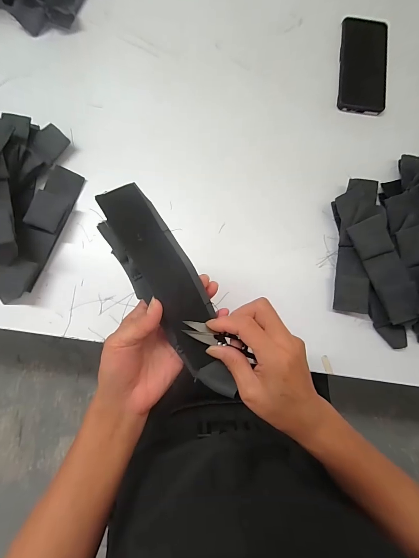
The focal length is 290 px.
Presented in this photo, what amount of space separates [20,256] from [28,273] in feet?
0.087

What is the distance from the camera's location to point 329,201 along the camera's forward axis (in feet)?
1.484

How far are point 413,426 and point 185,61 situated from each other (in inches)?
59.47

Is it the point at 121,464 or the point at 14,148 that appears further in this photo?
the point at 14,148

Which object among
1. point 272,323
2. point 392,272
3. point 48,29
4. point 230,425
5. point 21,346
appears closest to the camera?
point 272,323

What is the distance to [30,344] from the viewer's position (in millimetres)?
1142

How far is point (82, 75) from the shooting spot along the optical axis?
0.458 meters

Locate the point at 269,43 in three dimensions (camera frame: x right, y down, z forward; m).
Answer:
(0.103, -0.410, 0.497)

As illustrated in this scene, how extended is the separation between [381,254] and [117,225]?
0.360 meters

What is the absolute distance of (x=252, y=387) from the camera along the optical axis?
236mm

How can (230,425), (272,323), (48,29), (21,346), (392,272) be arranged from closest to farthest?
(272,323) < (230,425) < (392,272) < (48,29) < (21,346)

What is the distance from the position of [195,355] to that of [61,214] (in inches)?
11.16

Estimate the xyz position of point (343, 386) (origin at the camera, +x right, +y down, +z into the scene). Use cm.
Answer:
(56.7, 45.5, 121.3)

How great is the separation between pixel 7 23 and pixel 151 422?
2.153 ft

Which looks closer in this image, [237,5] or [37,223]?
[37,223]

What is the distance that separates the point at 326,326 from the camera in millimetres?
423

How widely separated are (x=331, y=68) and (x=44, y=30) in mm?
474

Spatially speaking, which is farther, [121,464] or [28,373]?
[28,373]

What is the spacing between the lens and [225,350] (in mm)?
257

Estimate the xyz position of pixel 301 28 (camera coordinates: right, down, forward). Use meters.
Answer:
(0.161, -0.441, 0.502)

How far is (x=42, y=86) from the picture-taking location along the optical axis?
439 millimetres

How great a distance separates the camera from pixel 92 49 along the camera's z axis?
466mm

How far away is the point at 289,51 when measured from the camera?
498 mm
